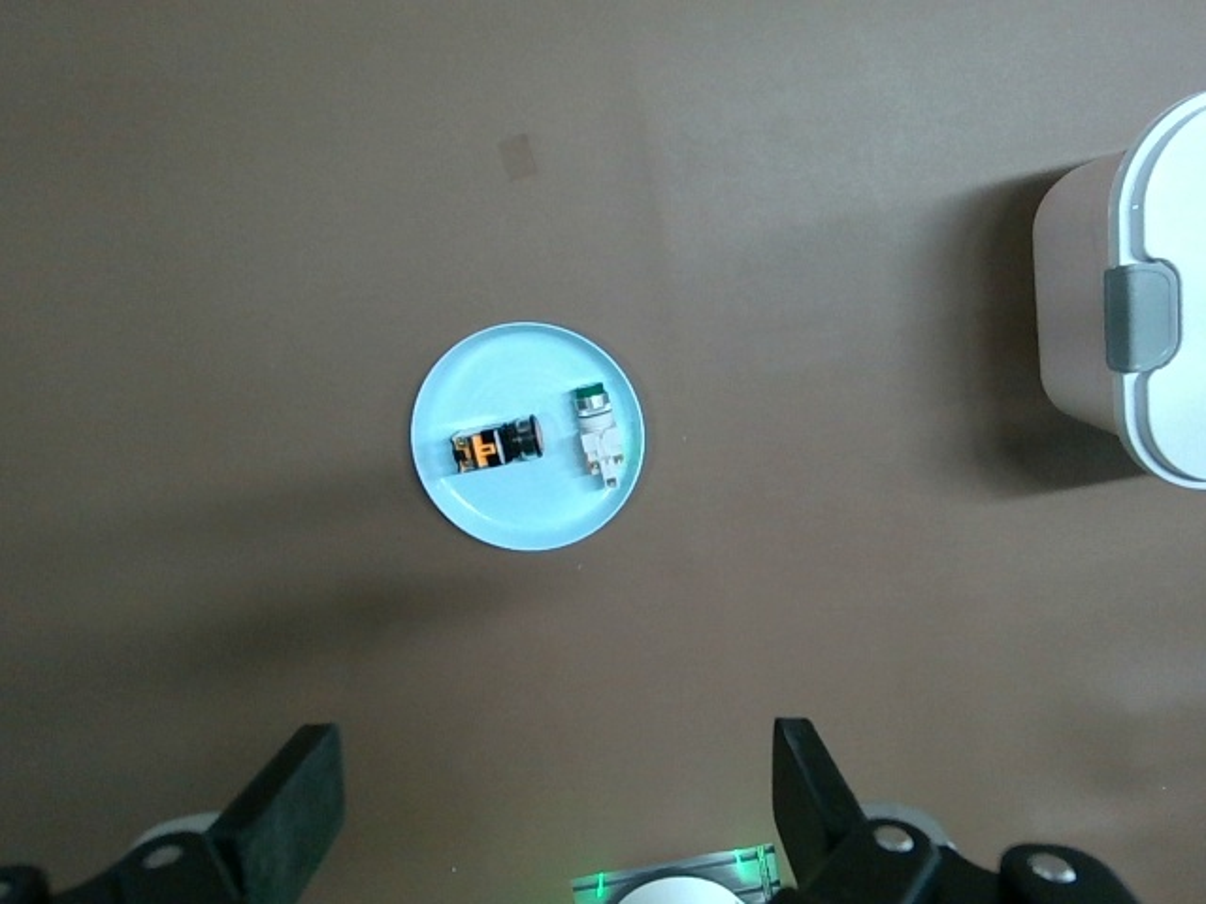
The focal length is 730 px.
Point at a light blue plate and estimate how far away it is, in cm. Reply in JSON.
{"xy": [513, 371], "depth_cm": 58.2}
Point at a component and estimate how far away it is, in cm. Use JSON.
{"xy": [492, 447], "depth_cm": 56.8}
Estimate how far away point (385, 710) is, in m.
0.649
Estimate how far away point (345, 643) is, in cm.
63.5
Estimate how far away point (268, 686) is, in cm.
64.3
